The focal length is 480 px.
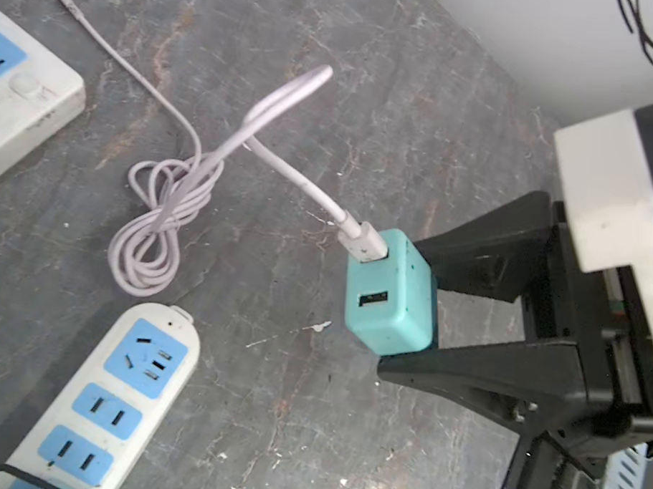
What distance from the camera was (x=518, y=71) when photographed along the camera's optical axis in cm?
63.9

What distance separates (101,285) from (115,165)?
0.085 metres

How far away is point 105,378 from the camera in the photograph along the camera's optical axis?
27.1cm

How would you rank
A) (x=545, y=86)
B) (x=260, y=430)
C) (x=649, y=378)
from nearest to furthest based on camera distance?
(x=649, y=378), (x=260, y=430), (x=545, y=86)

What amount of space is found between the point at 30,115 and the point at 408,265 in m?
0.261

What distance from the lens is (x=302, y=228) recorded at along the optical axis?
0.391 metres

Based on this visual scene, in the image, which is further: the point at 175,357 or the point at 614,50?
the point at 614,50

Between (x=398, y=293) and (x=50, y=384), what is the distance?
8.73 inches

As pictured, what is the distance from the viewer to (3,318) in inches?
11.42

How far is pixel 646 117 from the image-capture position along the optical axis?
12.2 cm

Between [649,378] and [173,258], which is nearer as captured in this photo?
[649,378]

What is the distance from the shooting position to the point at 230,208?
1.225 feet

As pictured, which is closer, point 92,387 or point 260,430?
point 92,387

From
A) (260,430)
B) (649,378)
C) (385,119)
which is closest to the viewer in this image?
(649,378)

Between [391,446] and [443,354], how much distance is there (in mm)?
184

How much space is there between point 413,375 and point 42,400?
0.714ft

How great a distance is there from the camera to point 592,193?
12.1 cm

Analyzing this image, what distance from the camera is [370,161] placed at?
17.53 inches

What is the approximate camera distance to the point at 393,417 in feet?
1.171

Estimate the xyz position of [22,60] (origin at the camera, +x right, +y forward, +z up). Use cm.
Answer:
(-19.4, 32.5, 11.0)

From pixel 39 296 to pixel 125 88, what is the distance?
0.534 ft

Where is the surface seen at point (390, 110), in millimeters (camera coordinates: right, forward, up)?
(65, 482, 124)

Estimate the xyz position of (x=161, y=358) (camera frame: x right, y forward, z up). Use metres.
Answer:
(-0.096, 0.285, -0.063)
